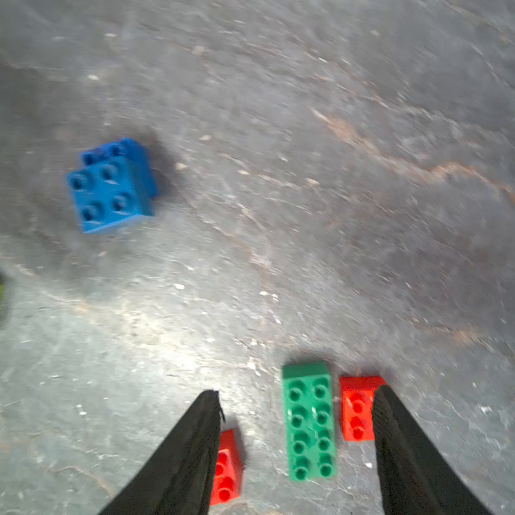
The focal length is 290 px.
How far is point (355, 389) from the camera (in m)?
0.191
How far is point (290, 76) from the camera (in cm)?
19.7
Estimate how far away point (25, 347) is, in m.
0.194
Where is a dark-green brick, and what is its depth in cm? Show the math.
Pixel: (308, 421)
Opposite edges: (286, 422), (334, 419)
Apparent size = √((334 − 286)² + (422 − 419)²) = 48 px
Physical size ≈ 3.1 cm
Depth = focal length × physical size / apparent size = 290 × 3.1 / 48 = 18.7 cm
